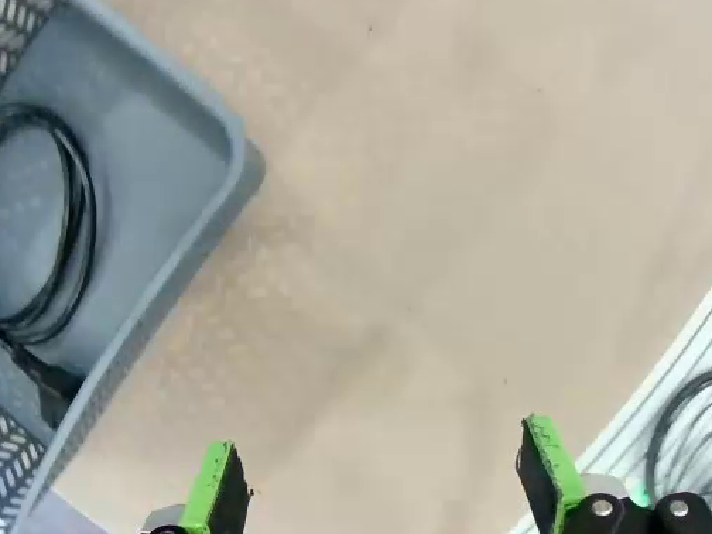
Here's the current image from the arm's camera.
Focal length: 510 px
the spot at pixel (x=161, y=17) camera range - 29 cm
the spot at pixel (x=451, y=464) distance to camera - 35 cm
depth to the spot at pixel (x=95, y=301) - 32 cm
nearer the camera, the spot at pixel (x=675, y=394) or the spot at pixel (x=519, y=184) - the spot at pixel (x=519, y=184)
